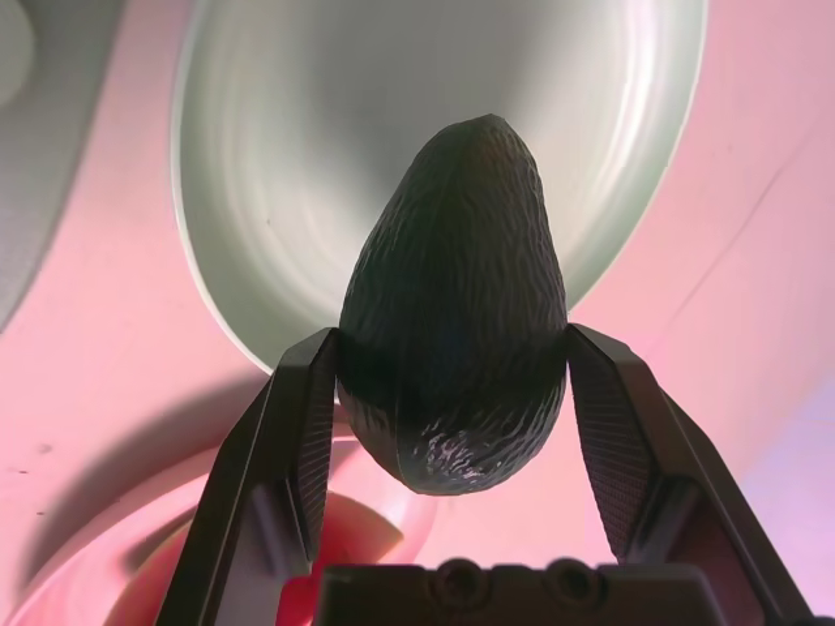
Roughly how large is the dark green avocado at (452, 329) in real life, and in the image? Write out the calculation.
Actual size ≈ 8.4 cm
Endpoints: (449, 495), (457, 124)
Size in pixels = √((457 − 449)² + (495 − 124)²) = 371 px
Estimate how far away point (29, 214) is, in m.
0.124
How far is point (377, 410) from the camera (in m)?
0.111
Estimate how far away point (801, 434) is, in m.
0.613
